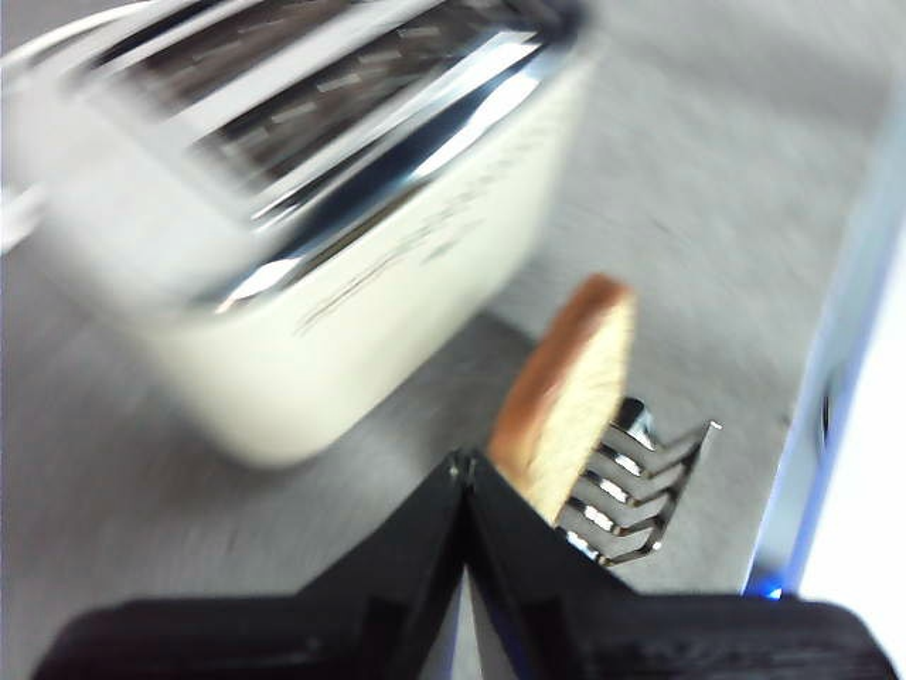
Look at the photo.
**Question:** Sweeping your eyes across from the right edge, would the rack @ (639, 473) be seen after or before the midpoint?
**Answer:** Before.

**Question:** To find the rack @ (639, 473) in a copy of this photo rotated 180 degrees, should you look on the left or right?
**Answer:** Left.

